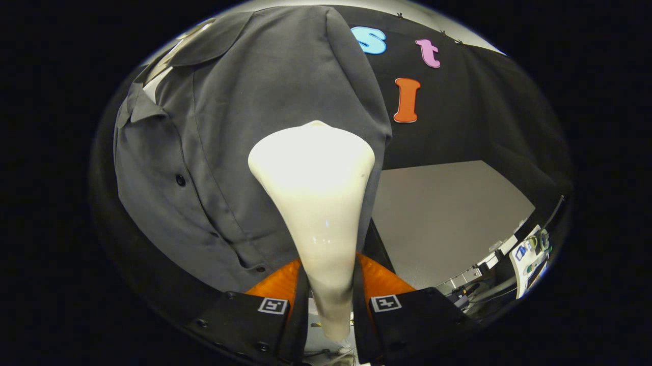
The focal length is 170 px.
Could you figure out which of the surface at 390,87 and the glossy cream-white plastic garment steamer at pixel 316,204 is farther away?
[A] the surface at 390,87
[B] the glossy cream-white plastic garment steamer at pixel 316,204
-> [A]
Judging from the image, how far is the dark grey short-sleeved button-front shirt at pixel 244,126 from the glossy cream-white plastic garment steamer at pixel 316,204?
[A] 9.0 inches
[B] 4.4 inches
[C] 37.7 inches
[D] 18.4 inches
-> [B]
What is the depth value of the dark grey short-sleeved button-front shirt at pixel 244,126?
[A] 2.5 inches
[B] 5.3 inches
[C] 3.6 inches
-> [B]
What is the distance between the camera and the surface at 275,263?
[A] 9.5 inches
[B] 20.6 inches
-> [A]
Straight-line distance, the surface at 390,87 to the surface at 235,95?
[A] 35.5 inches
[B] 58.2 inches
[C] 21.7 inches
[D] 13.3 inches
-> [A]
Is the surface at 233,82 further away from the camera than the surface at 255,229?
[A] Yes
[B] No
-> [B]
